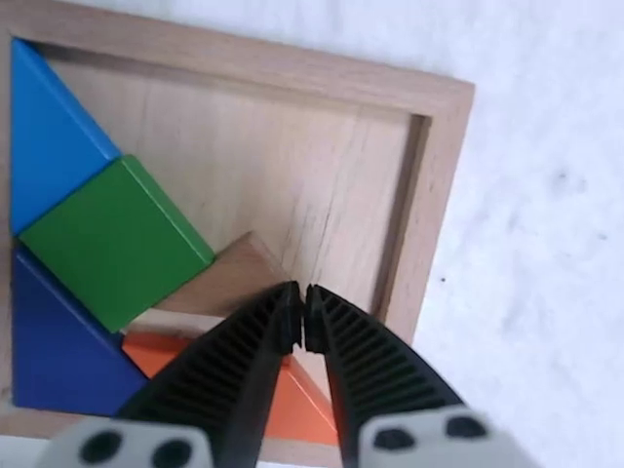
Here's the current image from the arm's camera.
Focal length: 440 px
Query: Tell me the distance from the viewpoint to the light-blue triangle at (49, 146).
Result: Maybe 105 mm.
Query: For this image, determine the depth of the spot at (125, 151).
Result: About 115 mm from the camera.
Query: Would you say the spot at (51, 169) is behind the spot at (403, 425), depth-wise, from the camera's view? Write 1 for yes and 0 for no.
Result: 1
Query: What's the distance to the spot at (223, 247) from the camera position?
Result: 123 mm.
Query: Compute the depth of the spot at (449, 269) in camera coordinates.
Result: About 130 mm from the camera.
